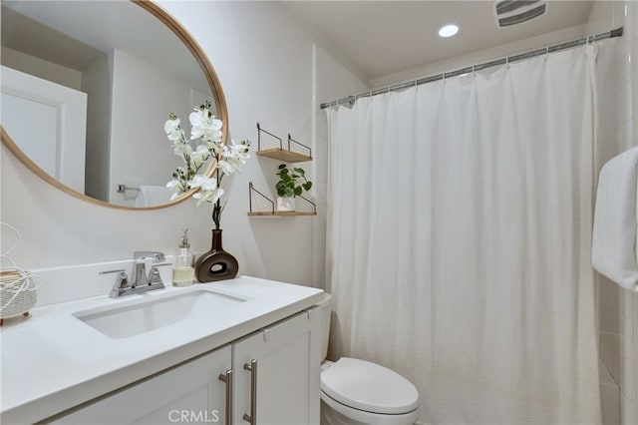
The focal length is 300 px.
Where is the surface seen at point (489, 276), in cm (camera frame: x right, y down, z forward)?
(85, 32, 149)

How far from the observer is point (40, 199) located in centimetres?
84

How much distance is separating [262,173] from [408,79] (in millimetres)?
1753

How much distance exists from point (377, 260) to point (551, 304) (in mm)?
834

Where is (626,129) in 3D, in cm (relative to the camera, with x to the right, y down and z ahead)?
(126, -34, 122)

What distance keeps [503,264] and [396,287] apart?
1.81ft

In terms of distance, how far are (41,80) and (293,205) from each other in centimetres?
107

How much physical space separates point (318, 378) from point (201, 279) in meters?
0.55

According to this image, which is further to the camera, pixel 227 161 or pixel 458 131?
pixel 458 131

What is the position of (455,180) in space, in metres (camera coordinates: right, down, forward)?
(0.72, -0.17, 1.59)

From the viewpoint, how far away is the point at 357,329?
5.93ft

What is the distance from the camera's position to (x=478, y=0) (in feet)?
5.59

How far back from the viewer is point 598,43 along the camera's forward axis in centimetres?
132

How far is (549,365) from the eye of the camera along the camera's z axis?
137 centimetres

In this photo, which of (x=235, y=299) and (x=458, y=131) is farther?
(x=458, y=131)

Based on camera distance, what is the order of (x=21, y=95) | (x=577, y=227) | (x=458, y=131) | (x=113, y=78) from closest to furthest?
(x=21, y=95), (x=113, y=78), (x=577, y=227), (x=458, y=131)

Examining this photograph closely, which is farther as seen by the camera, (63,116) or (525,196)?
(525,196)

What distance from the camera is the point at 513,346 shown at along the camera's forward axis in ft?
4.70

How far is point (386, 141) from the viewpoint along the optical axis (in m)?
1.76

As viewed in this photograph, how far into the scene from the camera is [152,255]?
1.03m

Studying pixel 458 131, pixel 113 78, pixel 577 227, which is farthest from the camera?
pixel 458 131

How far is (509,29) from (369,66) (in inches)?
39.1

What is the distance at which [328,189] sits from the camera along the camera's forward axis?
202cm
